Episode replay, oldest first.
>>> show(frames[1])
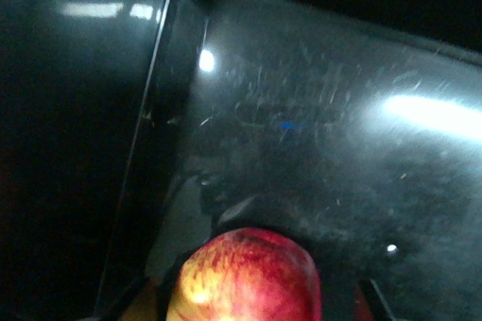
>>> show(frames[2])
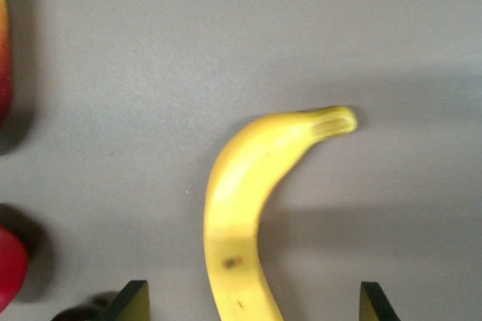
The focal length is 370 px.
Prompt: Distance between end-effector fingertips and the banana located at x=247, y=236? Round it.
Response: 5 centimeters.

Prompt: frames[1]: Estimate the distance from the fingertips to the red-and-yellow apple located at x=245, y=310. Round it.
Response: 4 centimeters.

